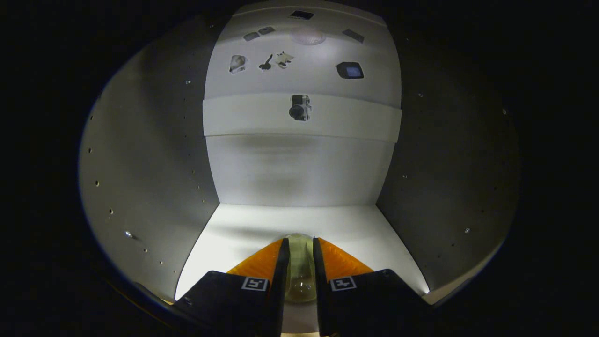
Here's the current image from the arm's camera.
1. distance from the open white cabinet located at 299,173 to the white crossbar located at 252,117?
approx. 136mm
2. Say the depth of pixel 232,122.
approx. 221mm
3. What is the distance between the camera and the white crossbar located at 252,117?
approx. 220mm
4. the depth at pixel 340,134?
approx. 243mm
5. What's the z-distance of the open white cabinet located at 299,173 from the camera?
approx. 270mm
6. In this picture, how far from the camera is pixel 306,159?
approx. 259mm
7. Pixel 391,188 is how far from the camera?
approx. 264mm
